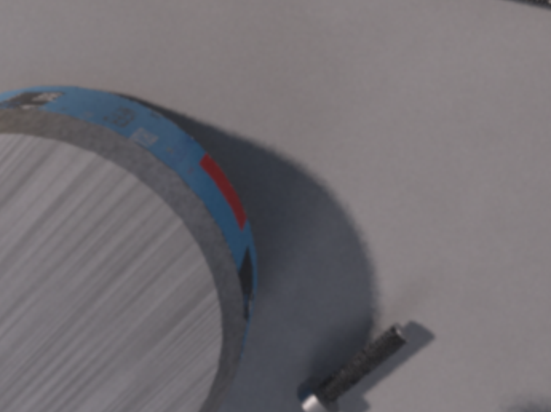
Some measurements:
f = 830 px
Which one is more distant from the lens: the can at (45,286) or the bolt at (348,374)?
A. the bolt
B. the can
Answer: A
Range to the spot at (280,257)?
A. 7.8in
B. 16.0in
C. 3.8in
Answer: A
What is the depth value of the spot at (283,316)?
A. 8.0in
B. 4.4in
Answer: A
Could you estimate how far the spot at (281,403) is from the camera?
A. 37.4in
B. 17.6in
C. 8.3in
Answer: C
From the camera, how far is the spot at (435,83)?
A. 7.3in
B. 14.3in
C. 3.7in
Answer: A
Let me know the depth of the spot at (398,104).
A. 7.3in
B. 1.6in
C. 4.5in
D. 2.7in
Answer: A
